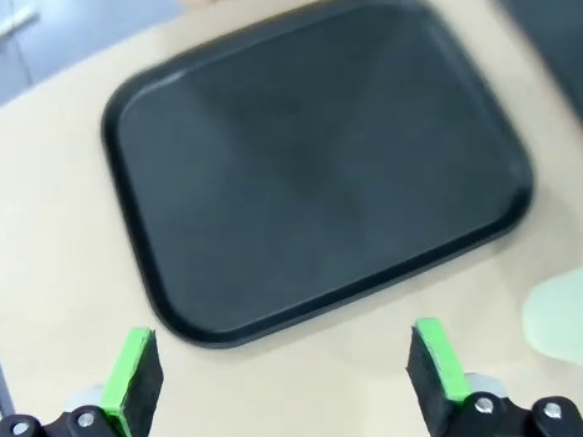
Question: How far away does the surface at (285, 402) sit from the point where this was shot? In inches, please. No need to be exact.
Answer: 13 inches

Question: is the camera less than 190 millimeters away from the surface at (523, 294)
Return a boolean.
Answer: False

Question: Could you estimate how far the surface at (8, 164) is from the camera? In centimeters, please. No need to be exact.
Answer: 40 centimeters

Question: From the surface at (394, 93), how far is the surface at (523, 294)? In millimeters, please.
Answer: 210 millimeters

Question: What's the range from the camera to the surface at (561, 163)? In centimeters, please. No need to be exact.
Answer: 37 centimeters

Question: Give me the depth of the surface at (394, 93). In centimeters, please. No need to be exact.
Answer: 39 centimeters

